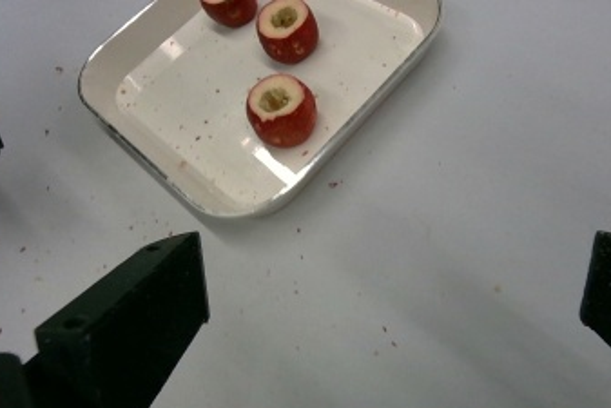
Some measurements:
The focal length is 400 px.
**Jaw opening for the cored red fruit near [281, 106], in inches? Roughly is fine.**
1 inch

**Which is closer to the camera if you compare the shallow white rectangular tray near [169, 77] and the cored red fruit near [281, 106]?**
the cored red fruit

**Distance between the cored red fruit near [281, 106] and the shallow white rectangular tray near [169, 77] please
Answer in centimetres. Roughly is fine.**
9 centimetres

